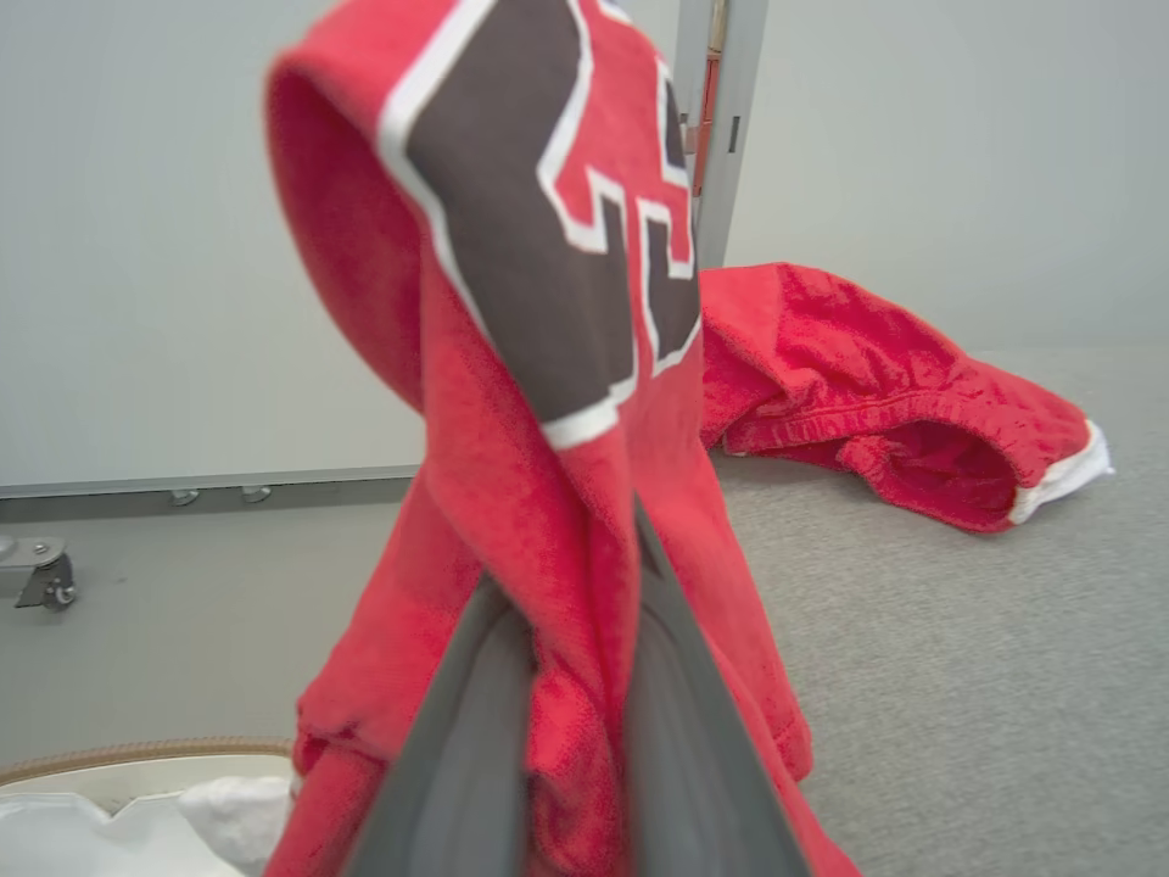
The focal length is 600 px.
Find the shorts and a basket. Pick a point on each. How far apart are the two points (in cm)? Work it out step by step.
Shorts: at (873, 391), depth ≈ 30.8 cm
Basket: at (80, 763), depth ≈ 39.8 cm
Offset across the image ≈ 55.3 cm
Depth offset = 39.8 - 30.8 = 9.0 cm
Straight-line distance = √(offset across the image² + depth offset²) = √(55.3² + 9.0²) = 56.0 cm
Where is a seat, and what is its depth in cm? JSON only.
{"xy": [1057, 669], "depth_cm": 22.5}
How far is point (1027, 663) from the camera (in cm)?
22.9
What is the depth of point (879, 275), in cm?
71.5
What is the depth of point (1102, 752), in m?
0.200
